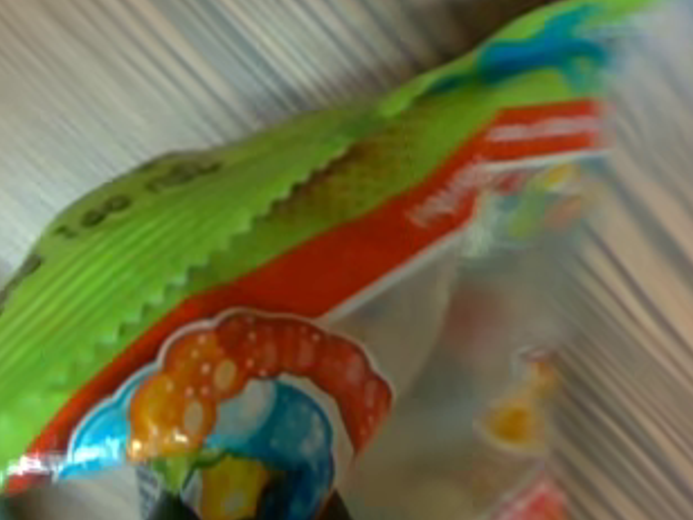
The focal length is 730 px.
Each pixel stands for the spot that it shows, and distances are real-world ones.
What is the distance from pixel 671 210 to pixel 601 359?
37 mm

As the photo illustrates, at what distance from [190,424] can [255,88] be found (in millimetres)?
109

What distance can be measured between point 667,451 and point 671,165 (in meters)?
0.068

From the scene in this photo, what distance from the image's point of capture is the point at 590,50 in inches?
6.11

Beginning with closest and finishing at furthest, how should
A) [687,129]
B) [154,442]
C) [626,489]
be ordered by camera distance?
1. [154,442]
2. [687,129]
3. [626,489]

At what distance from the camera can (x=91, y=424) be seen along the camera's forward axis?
0.241ft

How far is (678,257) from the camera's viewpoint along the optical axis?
169 millimetres

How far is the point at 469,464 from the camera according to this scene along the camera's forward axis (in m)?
0.179

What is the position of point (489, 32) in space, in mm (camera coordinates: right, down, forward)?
(30, -48, 158)

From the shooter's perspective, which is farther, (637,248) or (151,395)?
(637,248)

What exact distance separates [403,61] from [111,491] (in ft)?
0.477

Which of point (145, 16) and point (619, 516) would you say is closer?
point (145, 16)

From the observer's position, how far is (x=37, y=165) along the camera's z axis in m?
0.179

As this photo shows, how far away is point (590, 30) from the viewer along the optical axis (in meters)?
0.154

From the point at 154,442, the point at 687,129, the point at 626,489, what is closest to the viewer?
the point at 154,442

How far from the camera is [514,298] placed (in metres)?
0.172

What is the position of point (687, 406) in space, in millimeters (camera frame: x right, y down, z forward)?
(77, 33, 180)

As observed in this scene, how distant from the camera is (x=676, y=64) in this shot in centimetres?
15.7

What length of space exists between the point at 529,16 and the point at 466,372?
79mm

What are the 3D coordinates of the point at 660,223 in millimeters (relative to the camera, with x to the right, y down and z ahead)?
(67, -8, 167)

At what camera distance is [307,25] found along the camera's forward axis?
0.161 m

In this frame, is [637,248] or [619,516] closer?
[637,248]

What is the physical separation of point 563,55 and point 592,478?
0.102 metres
